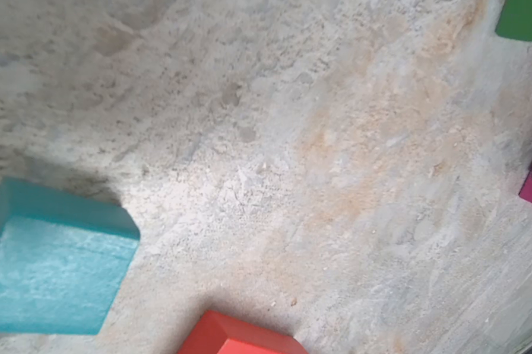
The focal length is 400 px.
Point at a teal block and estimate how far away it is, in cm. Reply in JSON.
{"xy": [56, 249], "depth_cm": 8.5}
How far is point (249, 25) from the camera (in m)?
0.102
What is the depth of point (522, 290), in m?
0.342
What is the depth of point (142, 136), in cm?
10.0
